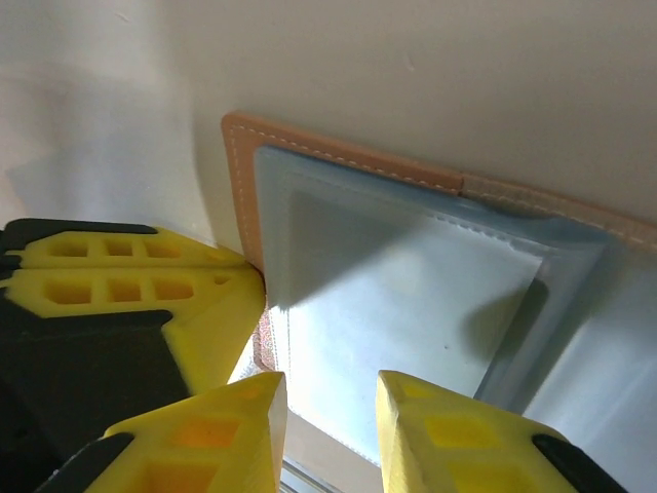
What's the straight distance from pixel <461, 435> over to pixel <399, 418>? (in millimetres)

13mm

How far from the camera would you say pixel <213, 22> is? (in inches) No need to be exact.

4in

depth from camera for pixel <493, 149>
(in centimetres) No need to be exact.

7cm

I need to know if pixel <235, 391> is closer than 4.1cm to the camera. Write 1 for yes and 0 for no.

0

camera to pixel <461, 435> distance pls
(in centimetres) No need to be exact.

7cm

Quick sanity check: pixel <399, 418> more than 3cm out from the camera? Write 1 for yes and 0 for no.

1

